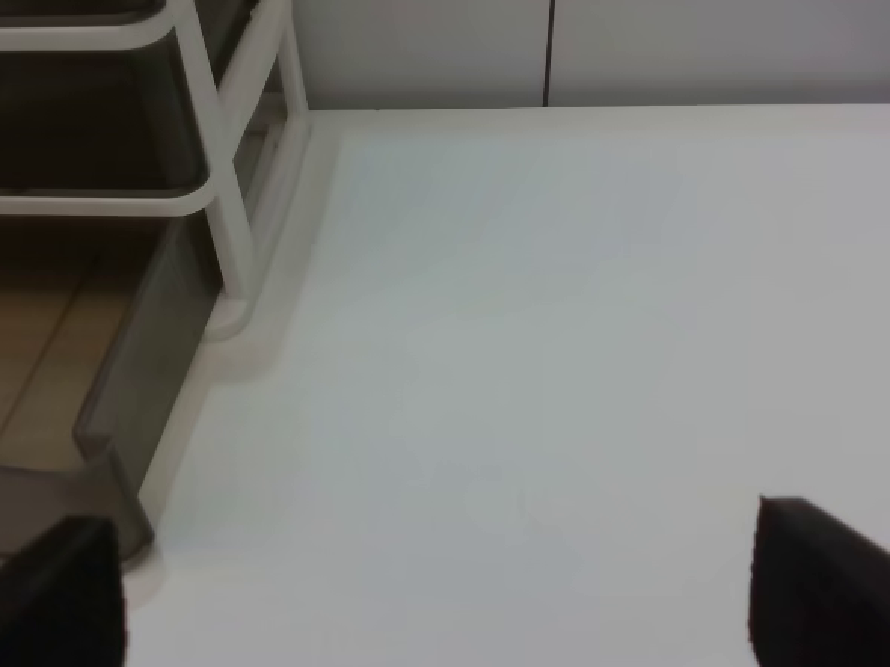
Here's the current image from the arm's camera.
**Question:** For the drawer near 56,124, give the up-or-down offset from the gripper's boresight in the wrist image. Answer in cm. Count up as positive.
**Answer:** 0.6

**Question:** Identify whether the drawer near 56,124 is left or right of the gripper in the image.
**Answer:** left

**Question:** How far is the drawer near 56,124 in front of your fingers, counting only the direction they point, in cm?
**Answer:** 28.1

